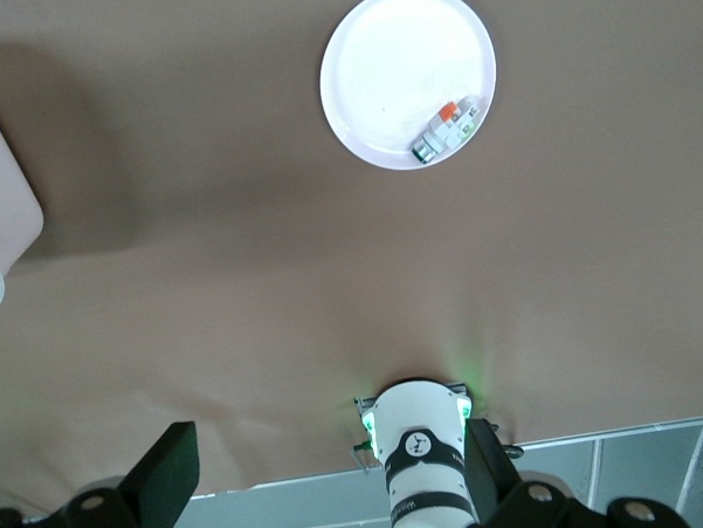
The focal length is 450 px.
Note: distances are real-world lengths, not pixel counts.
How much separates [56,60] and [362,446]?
2.375ft

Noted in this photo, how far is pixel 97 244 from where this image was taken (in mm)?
597

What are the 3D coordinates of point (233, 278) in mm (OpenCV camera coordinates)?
(-163, 19, 628)

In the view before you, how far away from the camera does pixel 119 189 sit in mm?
555

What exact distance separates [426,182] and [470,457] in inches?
17.45

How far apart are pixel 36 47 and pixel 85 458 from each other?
0.724 meters

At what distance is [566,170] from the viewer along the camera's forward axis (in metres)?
0.543

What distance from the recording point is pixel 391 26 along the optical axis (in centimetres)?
45.6

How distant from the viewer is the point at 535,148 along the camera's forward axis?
1.734 ft

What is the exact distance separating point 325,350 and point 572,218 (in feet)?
1.312

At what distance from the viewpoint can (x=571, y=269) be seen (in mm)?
625

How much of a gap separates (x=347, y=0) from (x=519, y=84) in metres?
0.204

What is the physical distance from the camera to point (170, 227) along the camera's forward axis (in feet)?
1.918

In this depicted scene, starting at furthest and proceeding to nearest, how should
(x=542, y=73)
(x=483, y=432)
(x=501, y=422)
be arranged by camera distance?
(x=501, y=422) > (x=542, y=73) > (x=483, y=432)

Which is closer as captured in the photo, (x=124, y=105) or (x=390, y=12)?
(x=390, y=12)

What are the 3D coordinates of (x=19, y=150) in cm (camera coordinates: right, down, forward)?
(-38.4, -13.1, 52.7)

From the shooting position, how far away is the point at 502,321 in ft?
2.217

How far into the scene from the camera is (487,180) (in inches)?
21.67

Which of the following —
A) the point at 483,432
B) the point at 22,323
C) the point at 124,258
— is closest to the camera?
the point at 483,432

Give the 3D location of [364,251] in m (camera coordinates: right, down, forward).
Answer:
(0.017, -0.017, 0.605)

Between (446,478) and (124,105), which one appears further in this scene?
(446,478)

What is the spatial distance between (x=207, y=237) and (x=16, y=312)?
321 mm

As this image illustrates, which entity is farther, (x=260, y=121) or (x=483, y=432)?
(x=260, y=121)
